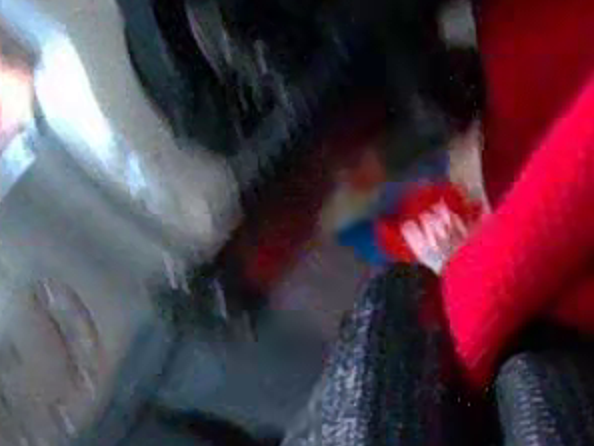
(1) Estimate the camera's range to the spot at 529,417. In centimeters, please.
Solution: I'd estimate 6.3 cm.
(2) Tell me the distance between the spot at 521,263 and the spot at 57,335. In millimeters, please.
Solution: Around 144 mm, point to point.
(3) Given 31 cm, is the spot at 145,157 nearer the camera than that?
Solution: Yep.
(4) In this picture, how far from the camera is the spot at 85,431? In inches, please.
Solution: Close to 8.0 in.
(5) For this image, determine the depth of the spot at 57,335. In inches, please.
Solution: Its depth is about 7.5 in.
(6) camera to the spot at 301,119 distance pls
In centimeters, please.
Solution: It's about 12.7 cm away.
